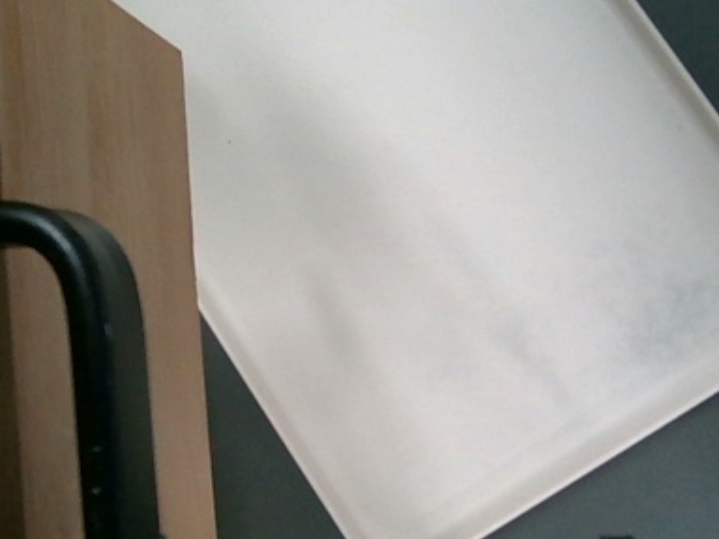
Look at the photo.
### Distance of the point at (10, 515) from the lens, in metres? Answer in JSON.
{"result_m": 0.144}

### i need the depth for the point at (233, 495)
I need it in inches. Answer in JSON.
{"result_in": 15.4}

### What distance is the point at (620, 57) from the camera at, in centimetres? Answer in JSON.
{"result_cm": 34.7}

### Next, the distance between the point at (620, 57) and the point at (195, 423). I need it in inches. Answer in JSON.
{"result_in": 10.4}

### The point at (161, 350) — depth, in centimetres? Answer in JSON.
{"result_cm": 21.6}

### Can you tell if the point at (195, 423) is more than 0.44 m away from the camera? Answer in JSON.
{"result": false}

